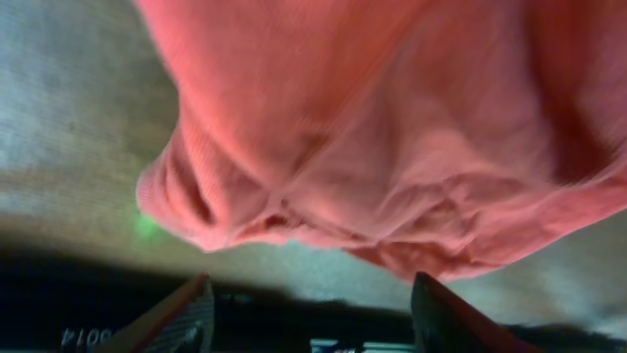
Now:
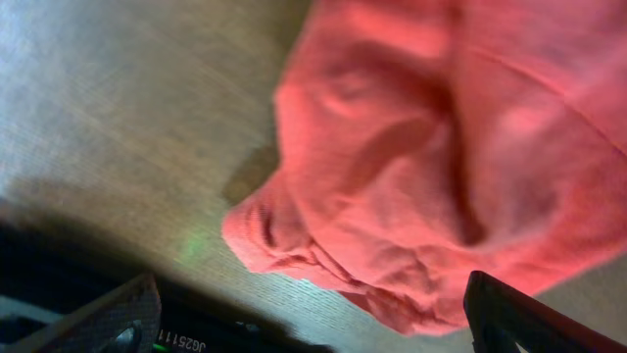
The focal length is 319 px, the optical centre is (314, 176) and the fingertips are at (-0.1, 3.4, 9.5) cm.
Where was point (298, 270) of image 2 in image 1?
[277, 235]
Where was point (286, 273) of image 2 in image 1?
[263, 239]
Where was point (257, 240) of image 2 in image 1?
[190, 216]
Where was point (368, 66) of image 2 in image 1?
out of view
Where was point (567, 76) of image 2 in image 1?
out of view
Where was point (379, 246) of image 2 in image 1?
[389, 192]
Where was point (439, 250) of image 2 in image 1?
[475, 178]
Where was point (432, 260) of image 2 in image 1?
[466, 193]
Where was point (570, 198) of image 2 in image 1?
out of view
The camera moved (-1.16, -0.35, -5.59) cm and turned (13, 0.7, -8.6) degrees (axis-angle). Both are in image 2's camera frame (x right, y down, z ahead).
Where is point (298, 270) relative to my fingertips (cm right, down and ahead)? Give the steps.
Match in image 1: (277, 235)
Lens distortion: small
With the camera's turn undone = (277, 235) rotated by (-13, -0.7, 8.6) degrees = (256, 307)
Parallax in x = 256 - 298 = -42 px
Pixels from centre = 256 - 314 = -58 px
Depth = (focal length × move right - pixels from centre × move ahead) / parallax = (319 × (-1.16) - (-58) × (-5.59)) / (-42) = (-370.04 - 324.22) / (-42) = -694.26 / (-42) = 16.5 cm
Right of the camera = (x - centre x) × depth / focal length = (298 - 314) × 16.5 / 319 = -0.8 cm
Down from the camera = (y - centre y) × depth / focal length = (270 - 176) × 16.5 / 319 = 4.9 cm
From the fingertips = (right, down, depth) - fingertips = (-0.8, 4.9, 16.5) - (-0.1, 3.4, 9.5) = (-0.7, 1.5, 7.0) cm
Between the fingers? no
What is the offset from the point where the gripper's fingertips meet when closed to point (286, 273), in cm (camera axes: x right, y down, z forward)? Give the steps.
Match in image 1: (263, 239)
Lens distortion: small
With the camera's turn undone = (263, 239) rotated by (-13, -0.7, 8.6) degrees = (240, 310)
Parallax in x = 240 - 286 = -46 px
Pixels from centre = 240 - 314 = -74 px
Depth = (focal length × move right - pixels from centre × move ahead) / parallax = (319 × (-1.16) - (-74) × (-5.59)) / (-46) = (-370.04 - 413.66) / (-46) = -783.7 / (-46) = 17.0 cm
Right of the camera = (x - centre x) × depth / focal length = (286 - 314) × 17.0 / 319 = -1.5 cm
Down from the camera = (y - centre y) × depth / focal length = (273 - 176) × 17.0 / 319 = 5.2 cm
From the fingertips = (right, down, depth) - fingertips = (-1.5, 5.2, 17.0) - (-0.1, 3.4, 9.5) = (-1.4, 1.8, 7.5) cm
Between the fingers? no
